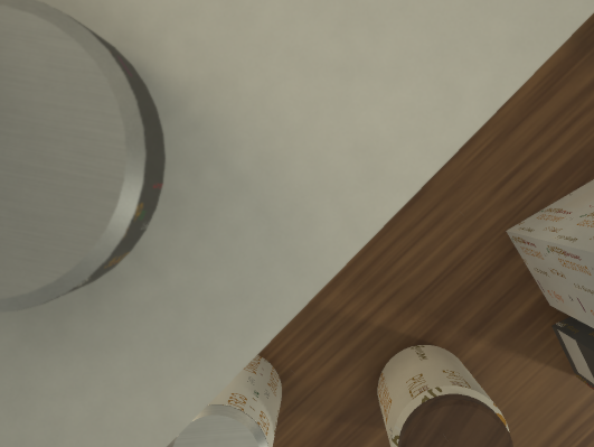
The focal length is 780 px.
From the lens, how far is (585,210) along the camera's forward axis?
439 mm

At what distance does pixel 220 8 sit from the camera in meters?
0.234

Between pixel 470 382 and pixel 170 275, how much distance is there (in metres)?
0.242

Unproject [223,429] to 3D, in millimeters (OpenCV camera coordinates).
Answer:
(-37, 102, 390)

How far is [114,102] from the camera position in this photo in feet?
0.659

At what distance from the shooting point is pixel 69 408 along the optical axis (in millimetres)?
241

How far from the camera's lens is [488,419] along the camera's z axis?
1.279 ft

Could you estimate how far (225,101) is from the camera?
23.5 cm

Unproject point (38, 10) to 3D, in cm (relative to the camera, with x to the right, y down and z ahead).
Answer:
(-6.7, -5.5, 20.2)

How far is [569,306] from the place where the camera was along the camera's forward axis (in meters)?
0.459

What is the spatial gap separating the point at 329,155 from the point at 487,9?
0.207 feet

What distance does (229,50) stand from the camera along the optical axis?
23.4 cm

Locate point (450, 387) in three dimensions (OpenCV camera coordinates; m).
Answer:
(0.080, 0.085, 0.409)

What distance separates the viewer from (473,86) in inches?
9.15

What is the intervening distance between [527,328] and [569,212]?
97 millimetres
